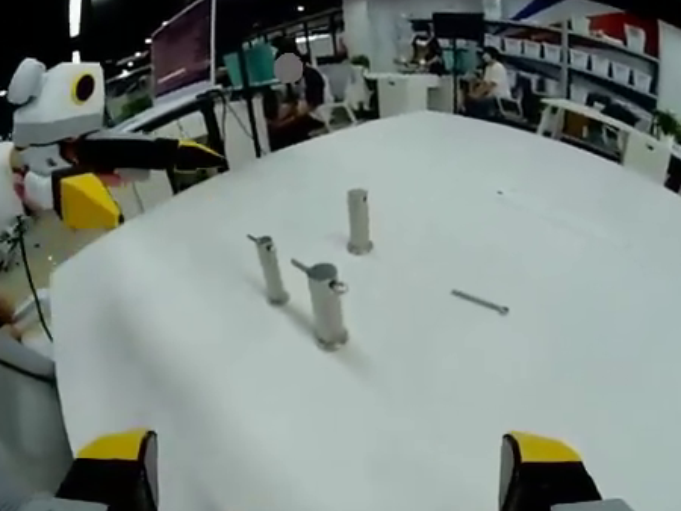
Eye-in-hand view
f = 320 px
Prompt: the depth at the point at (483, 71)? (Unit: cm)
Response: Approximately 368.3 centimetres.

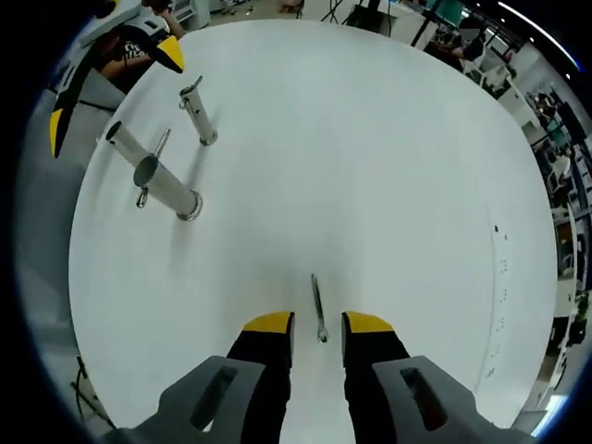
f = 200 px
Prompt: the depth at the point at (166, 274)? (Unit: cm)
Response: Approximately 12.4 centimetres.

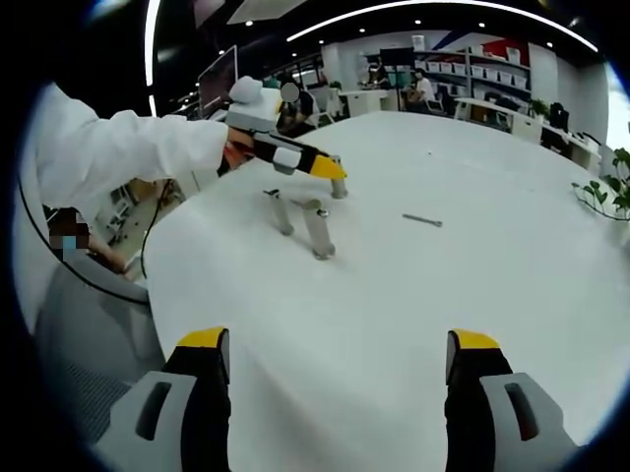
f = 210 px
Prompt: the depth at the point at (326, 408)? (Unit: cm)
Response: Approximately 11.6 centimetres.

